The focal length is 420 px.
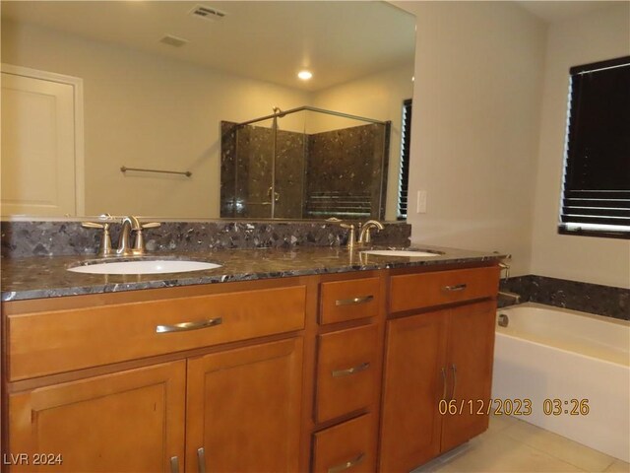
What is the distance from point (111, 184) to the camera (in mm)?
1449

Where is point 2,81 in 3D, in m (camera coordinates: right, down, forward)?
(-0.92, -0.46, 1.25)

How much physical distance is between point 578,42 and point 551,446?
8.32ft

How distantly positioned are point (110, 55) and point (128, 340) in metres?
1.01

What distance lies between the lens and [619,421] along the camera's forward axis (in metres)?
1.91

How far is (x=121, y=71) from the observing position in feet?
4.75

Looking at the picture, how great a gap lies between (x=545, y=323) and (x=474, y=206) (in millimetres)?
967

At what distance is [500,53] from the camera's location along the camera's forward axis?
8.81 ft

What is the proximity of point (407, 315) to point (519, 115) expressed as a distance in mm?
2050

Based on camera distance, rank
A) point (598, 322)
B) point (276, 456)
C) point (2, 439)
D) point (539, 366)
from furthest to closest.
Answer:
point (598, 322) > point (539, 366) > point (276, 456) > point (2, 439)

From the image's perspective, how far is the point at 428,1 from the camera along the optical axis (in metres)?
2.24

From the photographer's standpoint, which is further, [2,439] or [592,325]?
[592,325]

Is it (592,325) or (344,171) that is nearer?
(344,171)

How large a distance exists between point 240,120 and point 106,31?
54 centimetres

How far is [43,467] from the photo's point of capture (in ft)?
2.82

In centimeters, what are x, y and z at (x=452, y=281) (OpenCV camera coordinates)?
(53, 17, 164)

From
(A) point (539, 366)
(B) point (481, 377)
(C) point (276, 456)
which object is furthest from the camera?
(A) point (539, 366)

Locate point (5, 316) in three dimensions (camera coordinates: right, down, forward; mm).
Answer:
(-584, 151, 797)

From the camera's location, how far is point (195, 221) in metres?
1.60

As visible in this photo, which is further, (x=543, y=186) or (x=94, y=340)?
(x=543, y=186)

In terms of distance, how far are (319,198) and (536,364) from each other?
142 cm

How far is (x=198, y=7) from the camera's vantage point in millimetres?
1583

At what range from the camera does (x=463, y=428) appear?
1.81 metres
